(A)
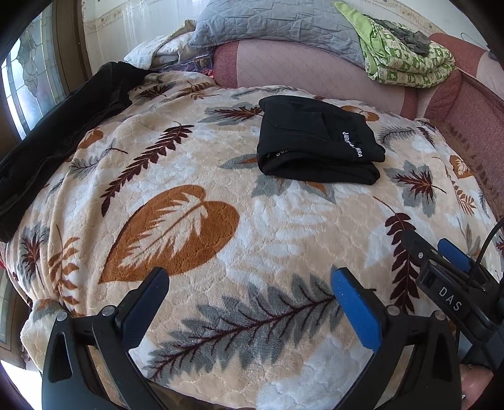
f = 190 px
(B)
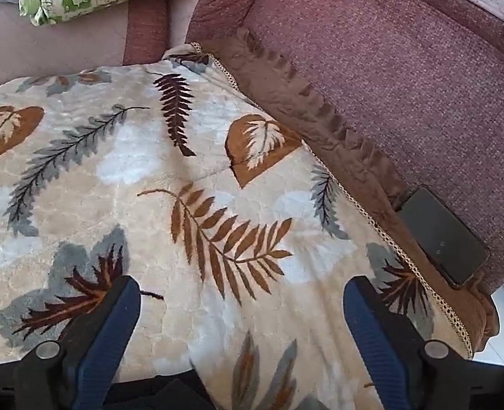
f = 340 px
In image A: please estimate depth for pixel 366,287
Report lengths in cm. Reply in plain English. 15.1 cm.
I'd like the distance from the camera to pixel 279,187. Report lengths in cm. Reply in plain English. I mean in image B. Pixel 279,187 sits about 44.8 cm away.
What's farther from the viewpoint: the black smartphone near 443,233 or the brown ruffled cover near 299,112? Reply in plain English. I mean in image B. The more distant is the brown ruffled cover.
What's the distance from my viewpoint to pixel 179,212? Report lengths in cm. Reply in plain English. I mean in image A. Estimated at 20.7 cm.
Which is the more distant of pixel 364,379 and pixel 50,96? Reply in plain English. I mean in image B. Pixel 50,96, I'd say.
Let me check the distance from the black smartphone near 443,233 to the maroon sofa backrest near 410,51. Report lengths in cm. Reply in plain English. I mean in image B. approx 28.7 cm
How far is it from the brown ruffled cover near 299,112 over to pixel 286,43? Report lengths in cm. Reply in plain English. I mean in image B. Roughly 15.7 cm.
